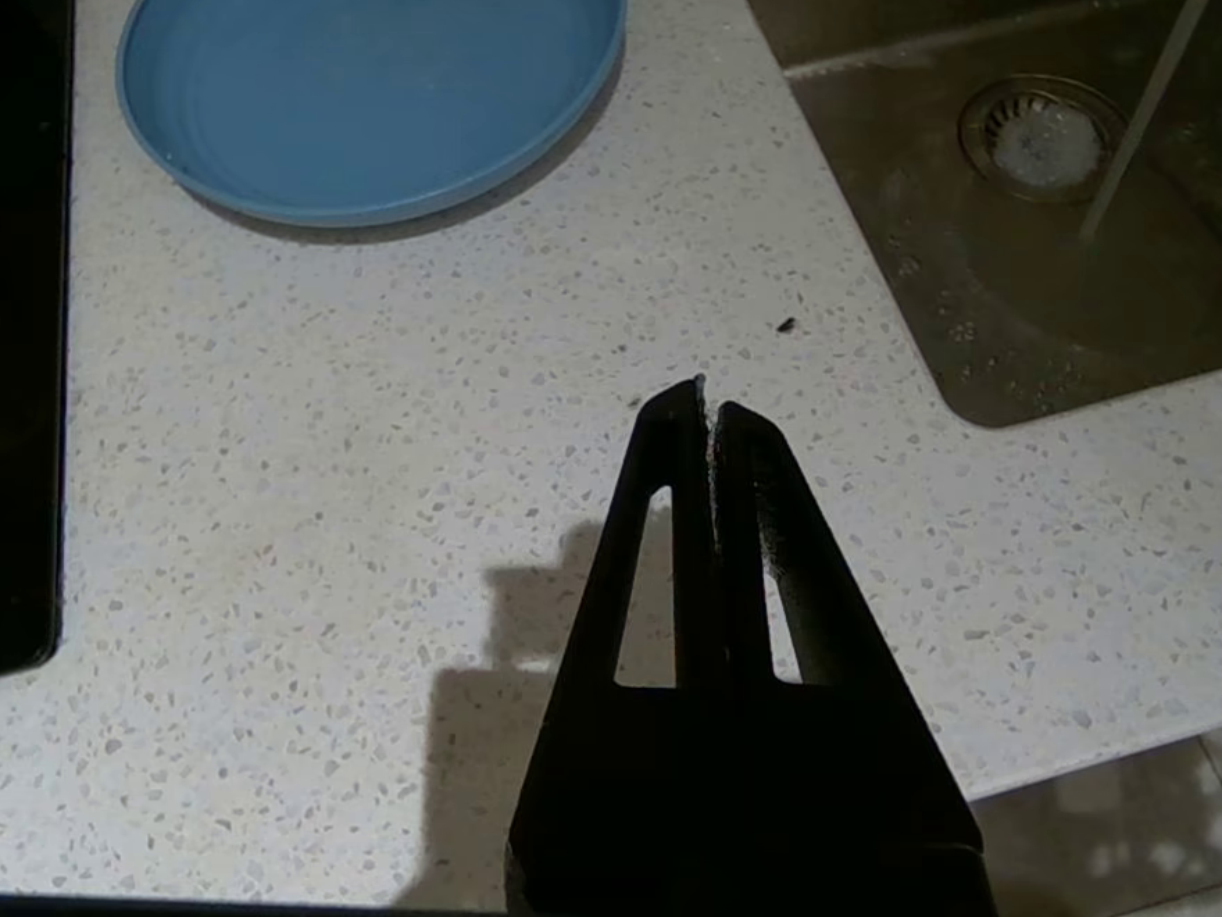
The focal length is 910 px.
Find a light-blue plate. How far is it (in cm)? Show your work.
Location: (354, 78)
Edges: (118, 85), (604, 85)
Apparent size = 604 - 118 = 486 px
Physical size ≈ 18.7 cm
Depth = focal length × physical size / apparent size = 910 × 18.7 / 486 = 35.0 cm
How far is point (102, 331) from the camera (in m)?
0.329
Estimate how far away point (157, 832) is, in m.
0.256
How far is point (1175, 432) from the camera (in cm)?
28.6
